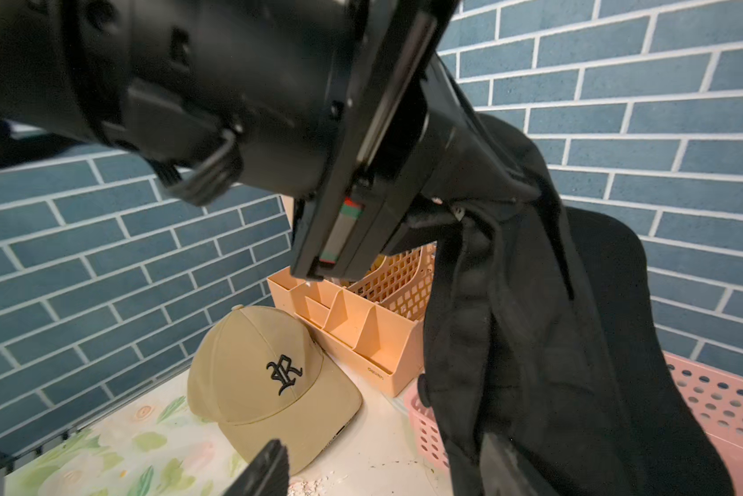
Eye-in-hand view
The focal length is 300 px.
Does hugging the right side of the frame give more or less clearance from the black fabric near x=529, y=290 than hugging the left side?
Less

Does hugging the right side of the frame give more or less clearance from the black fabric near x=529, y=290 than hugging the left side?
Less

